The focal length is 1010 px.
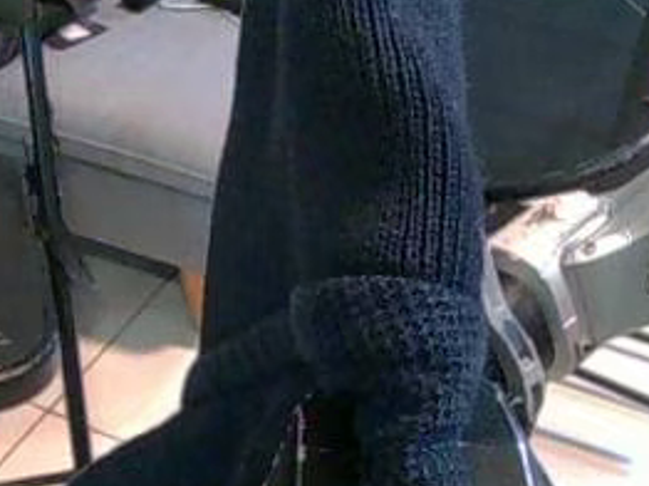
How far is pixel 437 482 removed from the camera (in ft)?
0.249

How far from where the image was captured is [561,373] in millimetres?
369

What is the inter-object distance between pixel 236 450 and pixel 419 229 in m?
0.046

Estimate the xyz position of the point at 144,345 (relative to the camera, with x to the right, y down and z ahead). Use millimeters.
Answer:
(-231, 130, 1257)

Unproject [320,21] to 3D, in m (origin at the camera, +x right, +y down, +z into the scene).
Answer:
(-0.001, -0.021, 0.094)

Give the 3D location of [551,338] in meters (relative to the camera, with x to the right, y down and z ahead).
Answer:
(0.081, 0.034, 0.362)

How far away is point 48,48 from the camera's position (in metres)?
1.201

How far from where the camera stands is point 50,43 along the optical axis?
1207 millimetres

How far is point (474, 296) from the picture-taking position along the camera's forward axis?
0.089 m

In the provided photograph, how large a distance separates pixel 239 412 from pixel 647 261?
0.274 metres

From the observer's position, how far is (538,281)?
35.8 centimetres

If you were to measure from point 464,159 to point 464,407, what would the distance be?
0.077ft

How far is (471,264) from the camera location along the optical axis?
90 millimetres

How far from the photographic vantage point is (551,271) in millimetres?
362

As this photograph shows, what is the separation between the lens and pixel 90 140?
44.57 inches

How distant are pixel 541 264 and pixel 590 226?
29 mm
